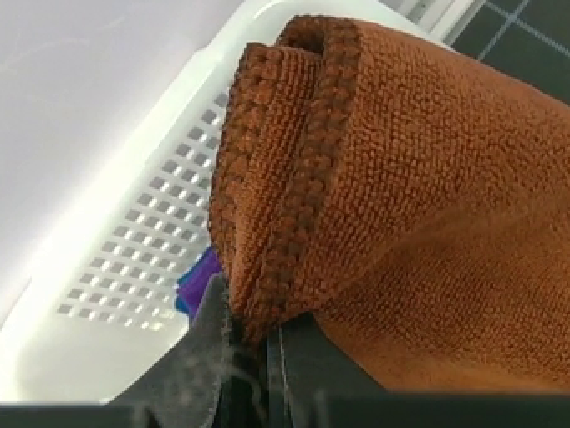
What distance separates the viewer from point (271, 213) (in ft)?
0.38

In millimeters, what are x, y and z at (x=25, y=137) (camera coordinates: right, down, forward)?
(-106, -31, 266)

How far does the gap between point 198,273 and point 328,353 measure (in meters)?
0.24

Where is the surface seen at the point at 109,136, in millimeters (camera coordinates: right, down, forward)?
(-82, -36, 304)

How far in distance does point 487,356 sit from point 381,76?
7.3 cm

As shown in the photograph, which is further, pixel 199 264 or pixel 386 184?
pixel 199 264

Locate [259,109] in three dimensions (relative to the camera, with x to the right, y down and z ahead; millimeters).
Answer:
(-5, -19, 122)

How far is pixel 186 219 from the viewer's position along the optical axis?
35.0 cm

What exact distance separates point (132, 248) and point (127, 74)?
95 mm

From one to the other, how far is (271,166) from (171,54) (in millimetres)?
196

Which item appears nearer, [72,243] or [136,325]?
[72,243]

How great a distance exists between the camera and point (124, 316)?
36.7 cm

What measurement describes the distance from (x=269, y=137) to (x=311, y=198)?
1.4cm

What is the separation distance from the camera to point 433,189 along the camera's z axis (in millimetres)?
129

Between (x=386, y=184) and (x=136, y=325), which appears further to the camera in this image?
(x=136, y=325)

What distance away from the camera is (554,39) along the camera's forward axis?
350mm

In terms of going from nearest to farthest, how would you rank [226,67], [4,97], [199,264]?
[4,97] < [226,67] < [199,264]

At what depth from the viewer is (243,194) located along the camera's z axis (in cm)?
11.7

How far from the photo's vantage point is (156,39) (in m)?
0.28

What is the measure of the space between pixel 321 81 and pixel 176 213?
0.23 m

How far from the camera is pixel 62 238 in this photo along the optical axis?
0.32 meters

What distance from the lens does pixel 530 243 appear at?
0.15 metres

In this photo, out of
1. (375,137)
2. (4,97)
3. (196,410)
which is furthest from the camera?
(4,97)
